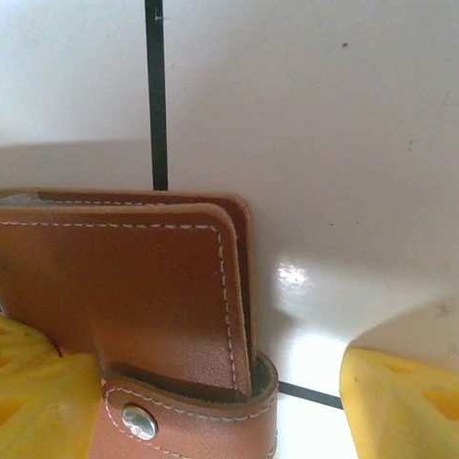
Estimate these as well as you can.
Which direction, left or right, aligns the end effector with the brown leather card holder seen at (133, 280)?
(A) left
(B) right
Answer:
A
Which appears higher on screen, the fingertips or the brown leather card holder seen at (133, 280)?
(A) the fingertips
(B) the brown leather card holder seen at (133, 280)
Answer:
B
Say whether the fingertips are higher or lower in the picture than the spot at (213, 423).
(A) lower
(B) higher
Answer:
B
